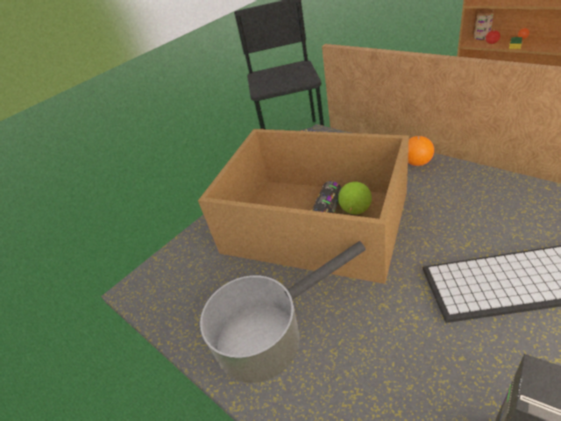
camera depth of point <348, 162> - 100.5cm
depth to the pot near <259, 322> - 79.5cm
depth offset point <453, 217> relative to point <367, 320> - 16.4cm
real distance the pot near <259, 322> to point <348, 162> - 45.8cm
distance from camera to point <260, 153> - 108.8cm
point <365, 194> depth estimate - 93.6cm
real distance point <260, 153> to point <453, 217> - 51.8cm
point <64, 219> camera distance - 255.8cm
